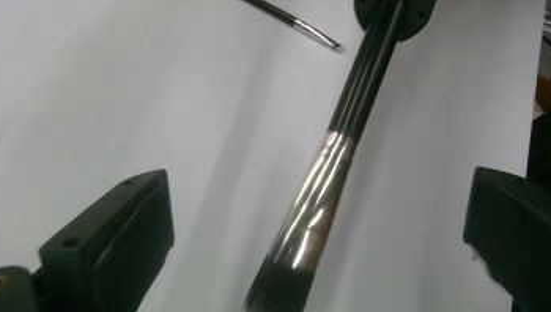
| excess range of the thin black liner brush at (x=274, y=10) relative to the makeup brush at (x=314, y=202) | 12.5 centimeters |
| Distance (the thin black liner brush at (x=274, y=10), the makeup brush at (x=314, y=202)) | 16.9 centimeters |
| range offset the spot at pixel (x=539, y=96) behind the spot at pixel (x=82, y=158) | 11.9 centimeters |
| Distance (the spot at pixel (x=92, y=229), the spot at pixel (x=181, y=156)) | 13.1 centimeters |
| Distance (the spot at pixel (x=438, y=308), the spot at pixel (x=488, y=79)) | 15.0 centimeters |
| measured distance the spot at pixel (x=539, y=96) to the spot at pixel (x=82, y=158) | 37.7 centimeters |
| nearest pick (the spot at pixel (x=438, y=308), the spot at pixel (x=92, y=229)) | the spot at pixel (x=92, y=229) |
